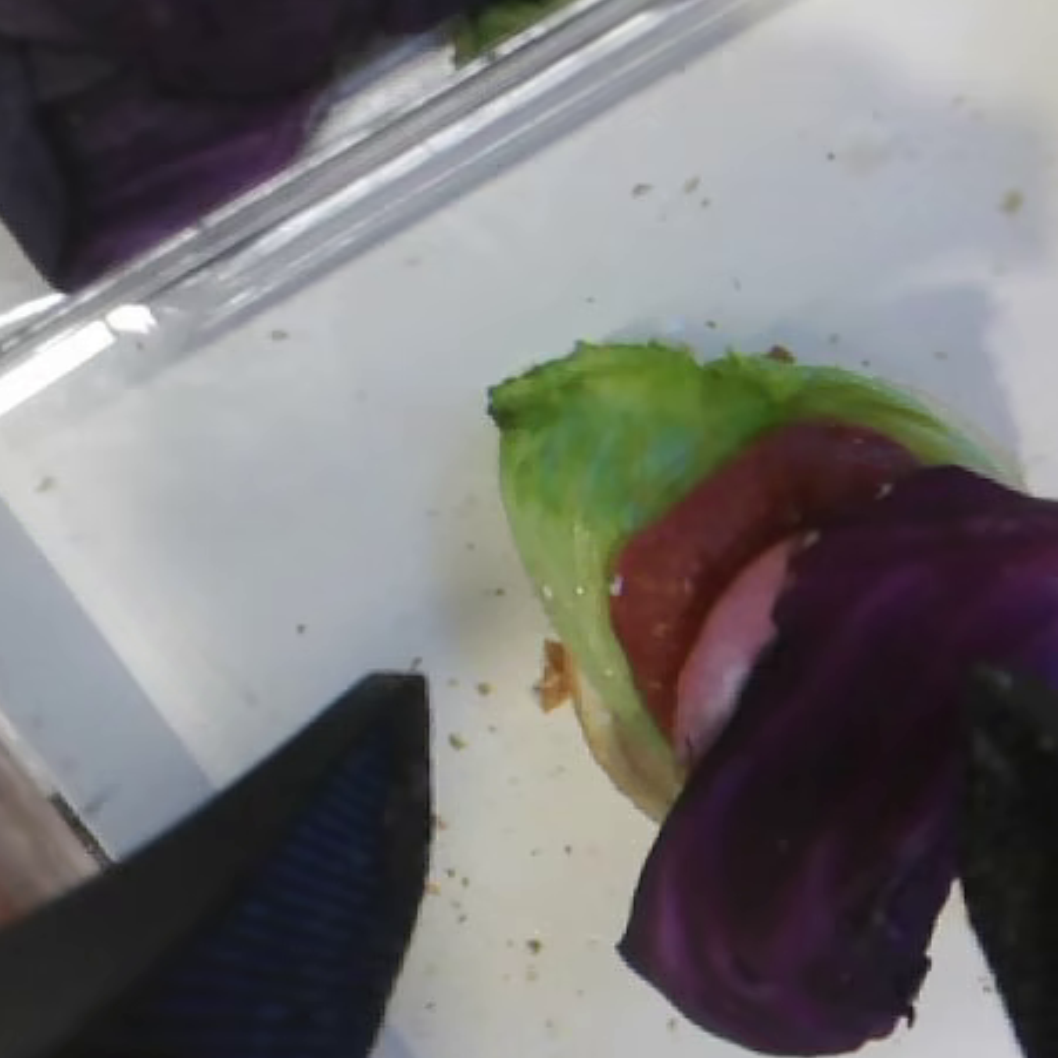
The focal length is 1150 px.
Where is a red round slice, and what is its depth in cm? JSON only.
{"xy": [808, 470], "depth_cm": 18.4}
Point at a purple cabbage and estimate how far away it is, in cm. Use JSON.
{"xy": [803, 862], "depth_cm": 15.4}
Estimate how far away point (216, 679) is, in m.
0.212
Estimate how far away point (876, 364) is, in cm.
20.8
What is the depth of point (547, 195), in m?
0.198
